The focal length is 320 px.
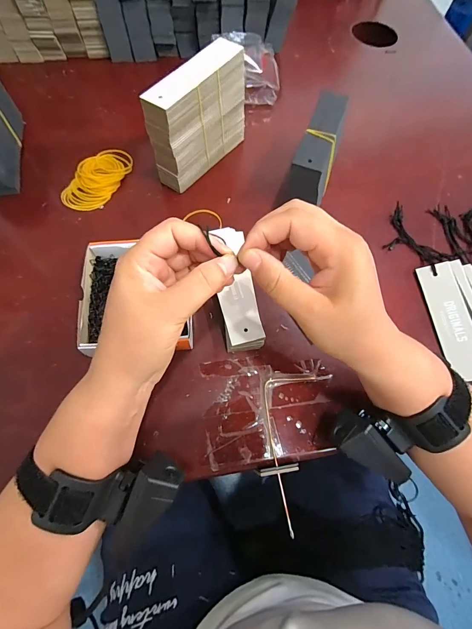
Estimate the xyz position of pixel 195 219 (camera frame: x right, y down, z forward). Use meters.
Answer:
(-0.047, -0.110, 0.365)

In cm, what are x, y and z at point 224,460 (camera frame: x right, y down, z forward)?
(-1.0, 12.5, 26.9)

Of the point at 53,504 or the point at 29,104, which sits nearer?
the point at 53,504

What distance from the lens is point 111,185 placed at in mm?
377

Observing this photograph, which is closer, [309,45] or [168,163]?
[168,163]

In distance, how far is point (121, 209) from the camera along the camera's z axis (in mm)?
375

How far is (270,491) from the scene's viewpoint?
18.38 inches

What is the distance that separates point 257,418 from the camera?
0.285 meters

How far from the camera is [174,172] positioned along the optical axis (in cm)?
35.4

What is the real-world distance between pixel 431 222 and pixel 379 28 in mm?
423

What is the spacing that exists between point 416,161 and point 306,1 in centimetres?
70.2

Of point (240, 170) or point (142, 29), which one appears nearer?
point (240, 170)

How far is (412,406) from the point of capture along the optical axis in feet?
0.723

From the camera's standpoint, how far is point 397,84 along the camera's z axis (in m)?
0.493

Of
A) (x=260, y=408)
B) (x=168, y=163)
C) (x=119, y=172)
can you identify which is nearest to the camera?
(x=260, y=408)

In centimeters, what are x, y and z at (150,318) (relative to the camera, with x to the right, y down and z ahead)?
(-5.1, 0.3, 18.8)

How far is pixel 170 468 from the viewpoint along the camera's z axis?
0.229 m

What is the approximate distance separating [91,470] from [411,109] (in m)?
0.599

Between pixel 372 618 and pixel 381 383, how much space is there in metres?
0.196

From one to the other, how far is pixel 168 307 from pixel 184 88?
0.779 ft

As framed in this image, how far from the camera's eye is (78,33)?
45.1 cm

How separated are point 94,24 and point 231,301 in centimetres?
46.6

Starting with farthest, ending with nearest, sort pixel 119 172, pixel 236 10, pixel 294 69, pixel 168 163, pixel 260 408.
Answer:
pixel 294 69 > pixel 236 10 > pixel 119 172 > pixel 168 163 > pixel 260 408
